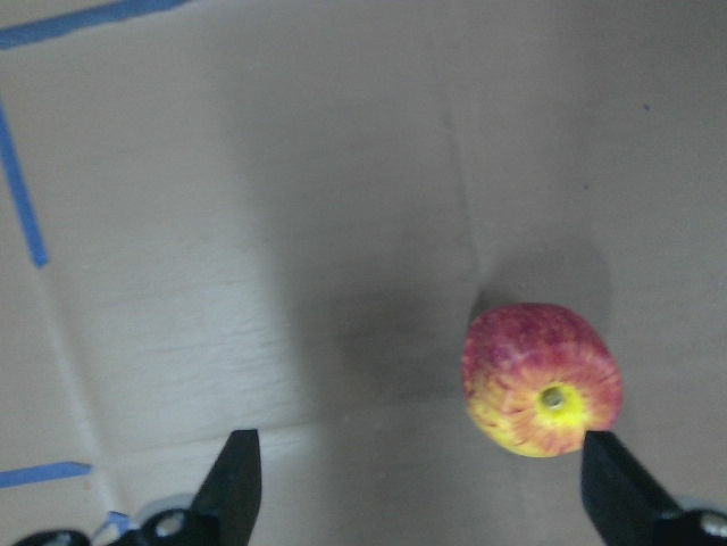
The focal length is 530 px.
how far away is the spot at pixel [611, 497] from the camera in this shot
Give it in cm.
approximately 12 cm
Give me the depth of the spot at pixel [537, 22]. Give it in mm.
approximately 251 mm
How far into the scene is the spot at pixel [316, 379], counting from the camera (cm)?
approximately 29 cm
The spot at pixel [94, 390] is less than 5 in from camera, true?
no
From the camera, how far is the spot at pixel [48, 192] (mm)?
approximately 275 mm
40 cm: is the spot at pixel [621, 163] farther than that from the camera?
no
